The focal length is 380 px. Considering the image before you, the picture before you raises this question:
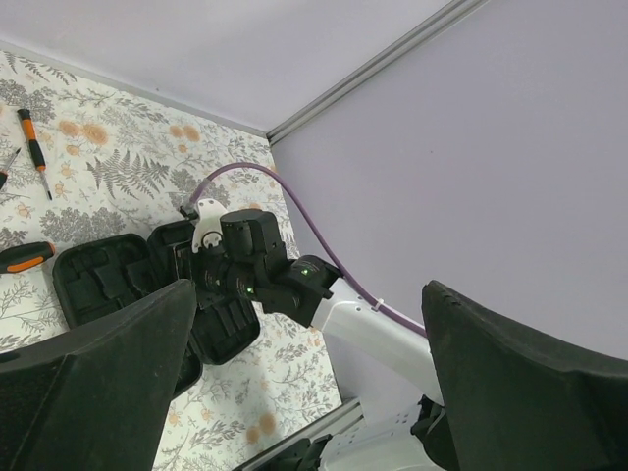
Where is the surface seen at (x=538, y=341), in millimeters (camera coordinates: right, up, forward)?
(51, -23, 87)

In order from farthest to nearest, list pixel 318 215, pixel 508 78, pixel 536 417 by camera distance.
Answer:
pixel 318 215, pixel 508 78, pixel 536 417

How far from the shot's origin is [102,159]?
63.5cm

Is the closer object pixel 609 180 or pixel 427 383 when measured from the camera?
pixel 427 383

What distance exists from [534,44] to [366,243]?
53.1 centimetres

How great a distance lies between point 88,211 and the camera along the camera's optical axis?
23.03 inches

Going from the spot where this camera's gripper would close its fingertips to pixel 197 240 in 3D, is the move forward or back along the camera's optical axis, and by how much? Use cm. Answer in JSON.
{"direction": "forward", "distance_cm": 39.2}

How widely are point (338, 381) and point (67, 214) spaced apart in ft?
2.24

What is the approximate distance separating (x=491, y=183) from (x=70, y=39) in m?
0.80

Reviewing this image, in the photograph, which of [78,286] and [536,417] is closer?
[536,417]

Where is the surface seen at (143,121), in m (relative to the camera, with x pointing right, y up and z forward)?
(-0.334, 0.231, 0.732)

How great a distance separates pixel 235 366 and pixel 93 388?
649 mm

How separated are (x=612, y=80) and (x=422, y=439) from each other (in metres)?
0.70

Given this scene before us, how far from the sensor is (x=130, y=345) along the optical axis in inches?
3.85

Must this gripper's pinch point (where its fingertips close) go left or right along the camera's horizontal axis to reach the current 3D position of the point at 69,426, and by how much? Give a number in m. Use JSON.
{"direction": "left", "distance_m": 0.044}

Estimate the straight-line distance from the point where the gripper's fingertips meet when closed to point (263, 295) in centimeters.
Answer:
35.0

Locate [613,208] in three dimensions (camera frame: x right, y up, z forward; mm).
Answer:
(529, 58, 671)

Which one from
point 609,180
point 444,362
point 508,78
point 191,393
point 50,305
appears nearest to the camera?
point 444,362

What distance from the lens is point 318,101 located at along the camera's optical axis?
0.99 m

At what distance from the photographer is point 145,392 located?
106mm

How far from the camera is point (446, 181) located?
82.8 centimetres

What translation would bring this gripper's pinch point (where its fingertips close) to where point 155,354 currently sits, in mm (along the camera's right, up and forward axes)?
(-44, -15, -37)

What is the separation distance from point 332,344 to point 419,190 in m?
0.43

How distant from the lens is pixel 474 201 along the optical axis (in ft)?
2.62

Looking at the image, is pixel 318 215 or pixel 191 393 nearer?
pixel 191 393

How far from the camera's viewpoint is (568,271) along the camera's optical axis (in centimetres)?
70.5

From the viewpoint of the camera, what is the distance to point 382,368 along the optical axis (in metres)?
0.91
